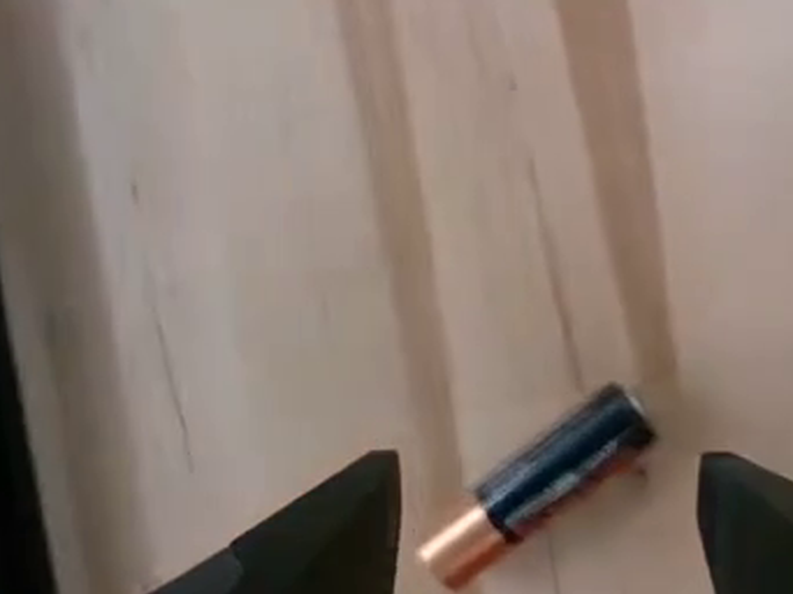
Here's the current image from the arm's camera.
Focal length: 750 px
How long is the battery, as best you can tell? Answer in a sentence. Tip to tip, the battery measures about 2.0 inches.
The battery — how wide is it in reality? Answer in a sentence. The true width of the battery is 0.5 inches.
